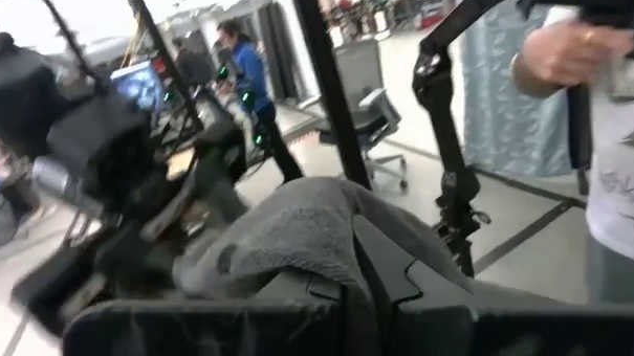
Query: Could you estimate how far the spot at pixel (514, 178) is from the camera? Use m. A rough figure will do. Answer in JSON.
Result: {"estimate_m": 2.4}
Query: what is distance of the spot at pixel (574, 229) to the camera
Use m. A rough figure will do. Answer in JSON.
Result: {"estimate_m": 1.8}
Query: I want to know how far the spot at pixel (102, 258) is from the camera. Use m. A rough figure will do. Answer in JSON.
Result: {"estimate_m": 0.2}
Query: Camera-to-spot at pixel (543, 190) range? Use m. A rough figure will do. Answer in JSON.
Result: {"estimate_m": 2.2}
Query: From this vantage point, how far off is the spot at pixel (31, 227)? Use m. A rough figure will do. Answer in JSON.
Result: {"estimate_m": 4.4}
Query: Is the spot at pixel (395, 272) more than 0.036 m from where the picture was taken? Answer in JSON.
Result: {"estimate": true}
